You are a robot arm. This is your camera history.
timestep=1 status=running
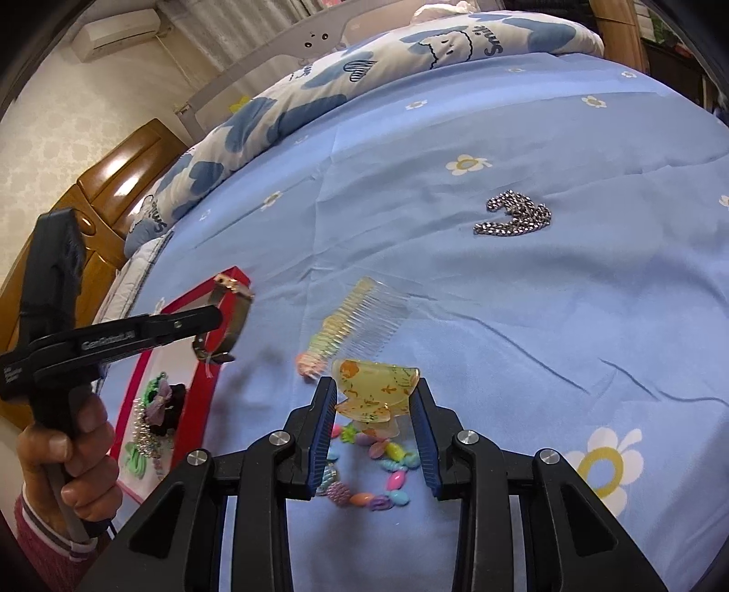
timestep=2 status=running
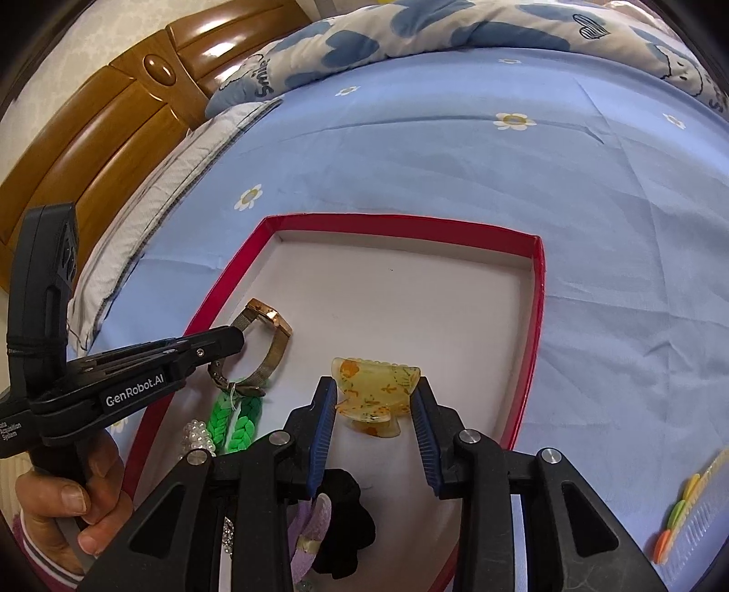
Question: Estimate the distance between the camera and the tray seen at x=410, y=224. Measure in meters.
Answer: 0.165

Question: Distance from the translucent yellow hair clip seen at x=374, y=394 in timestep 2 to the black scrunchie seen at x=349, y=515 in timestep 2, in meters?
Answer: 0.055

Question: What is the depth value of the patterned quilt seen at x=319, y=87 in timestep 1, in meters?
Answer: 0.597

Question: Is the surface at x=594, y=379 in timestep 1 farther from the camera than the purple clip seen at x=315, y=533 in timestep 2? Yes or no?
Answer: yes

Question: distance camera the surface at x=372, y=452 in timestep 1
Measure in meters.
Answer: 0.140

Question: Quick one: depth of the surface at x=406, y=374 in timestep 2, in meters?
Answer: 0.115

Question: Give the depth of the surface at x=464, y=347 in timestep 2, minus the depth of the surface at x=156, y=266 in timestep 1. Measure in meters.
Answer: -0.516

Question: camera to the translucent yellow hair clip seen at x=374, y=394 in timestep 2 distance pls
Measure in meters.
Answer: 0.118

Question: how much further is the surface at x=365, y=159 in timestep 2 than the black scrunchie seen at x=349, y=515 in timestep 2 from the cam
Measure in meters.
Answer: 0.159

